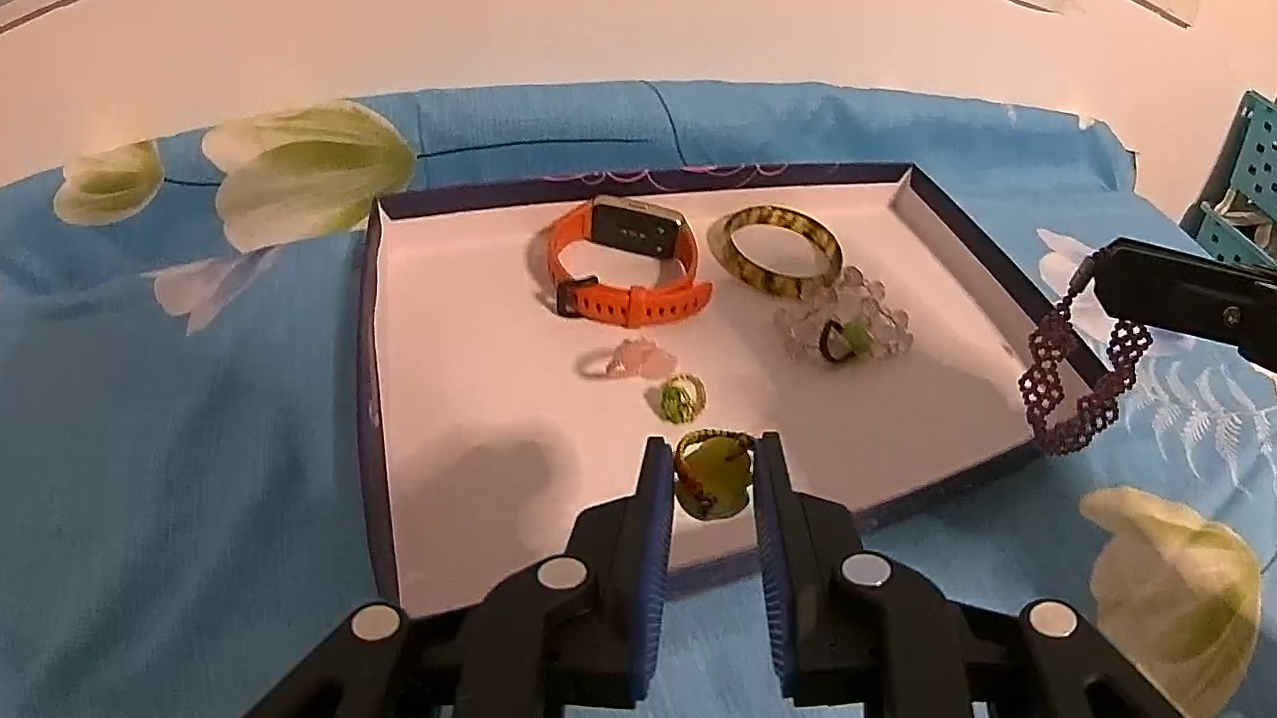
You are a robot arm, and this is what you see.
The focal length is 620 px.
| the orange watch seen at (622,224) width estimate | 6.5 centimeters. |
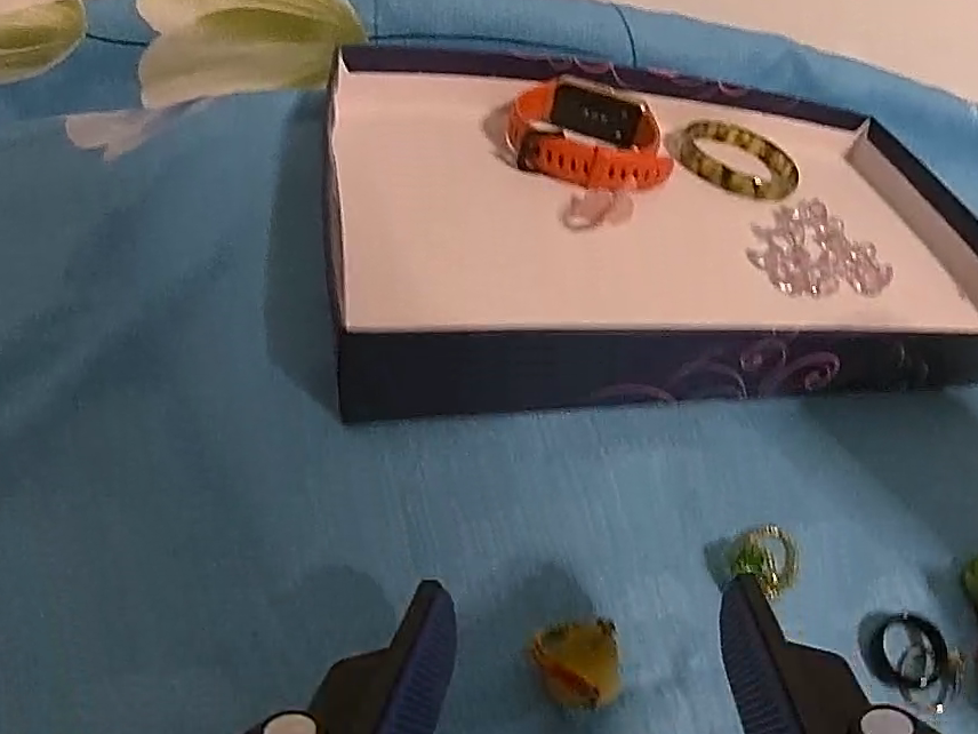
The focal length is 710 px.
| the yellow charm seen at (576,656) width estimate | 1.7 centimeters. |
